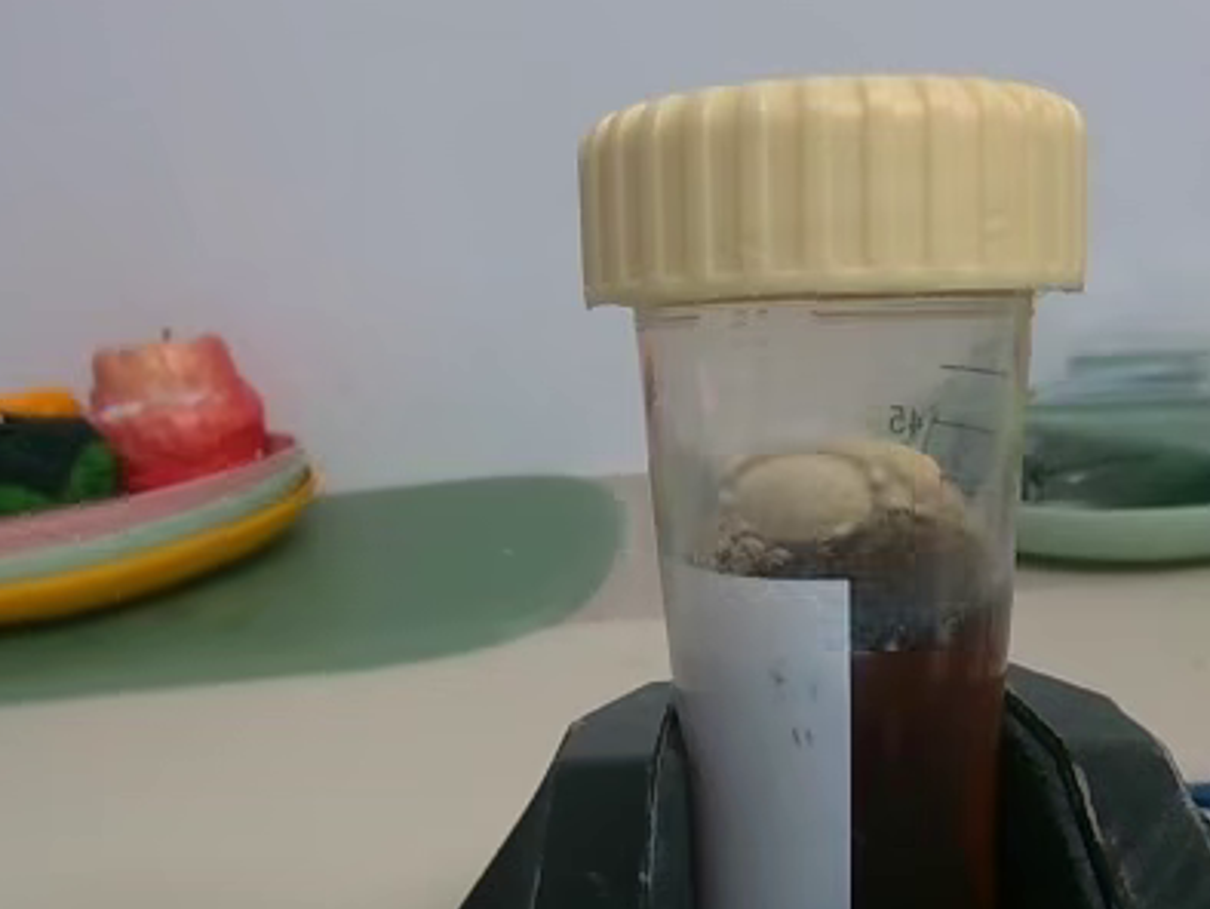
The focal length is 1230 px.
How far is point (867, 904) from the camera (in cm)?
8.0
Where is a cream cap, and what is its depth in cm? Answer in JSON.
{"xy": [830, 185], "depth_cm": 6.9}
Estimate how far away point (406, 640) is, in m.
0.416
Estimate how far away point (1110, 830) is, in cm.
7.0
